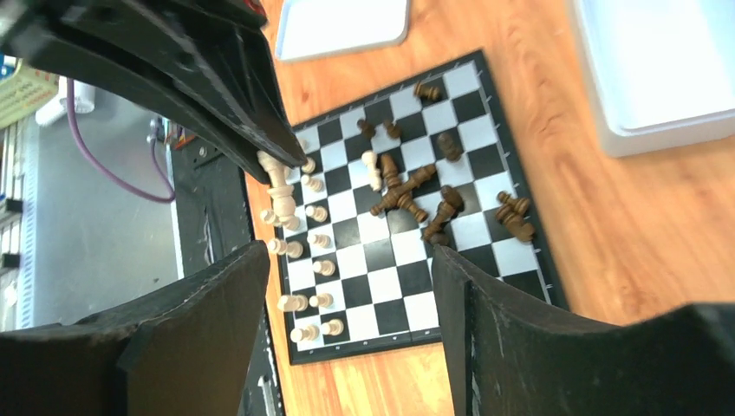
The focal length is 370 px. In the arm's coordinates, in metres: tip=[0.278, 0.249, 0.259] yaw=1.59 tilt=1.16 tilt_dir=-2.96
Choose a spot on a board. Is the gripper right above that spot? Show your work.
Board: pixel (416, 286)
Going straight down, the gripper lands at: (448, 281)
Gap right in the picture ≈ -0.028 m
Gap up in the picture ≈ -0.004 m
Picture right, in the arm's axes = (cos(yaw), sin(yaw)) = (cos(1.59), sin(1.59)) = (-0.019, 1.000)
Picture up, in the arm's axes = (-sin(yaw), cos(yaw)) = (-1.000, -0.019)
Move = gap right × picture right + gap up × picture up = -0.028 × (-0.019, 1.000) + (-0.004) × (-1.000, -0.019) = (0.005, -0.028) m
New position = tip + move = (0.278, 0.249) + (0.005, -0.028) = (0.283, 0.221) m
Length of the move = √(0.005² + (-0.028)²) = 0.028 m
Lined up (within 0.02 m)? 0.028 ≥ 0.02, so no
